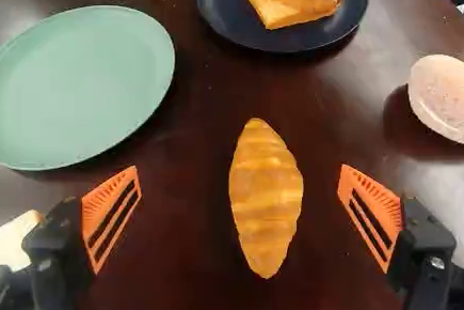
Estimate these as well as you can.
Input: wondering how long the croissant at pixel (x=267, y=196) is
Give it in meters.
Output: 0.136 meters.
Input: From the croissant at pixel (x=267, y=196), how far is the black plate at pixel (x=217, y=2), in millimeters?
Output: 306 millimeters.
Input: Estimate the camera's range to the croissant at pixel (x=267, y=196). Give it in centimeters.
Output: 20.8 centimeters.
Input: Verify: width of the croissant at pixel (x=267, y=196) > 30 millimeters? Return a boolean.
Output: True
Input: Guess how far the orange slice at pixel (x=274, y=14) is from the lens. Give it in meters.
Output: 0.347 meters.
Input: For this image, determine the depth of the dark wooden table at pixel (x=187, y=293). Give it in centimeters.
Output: 21.4 centimeters.
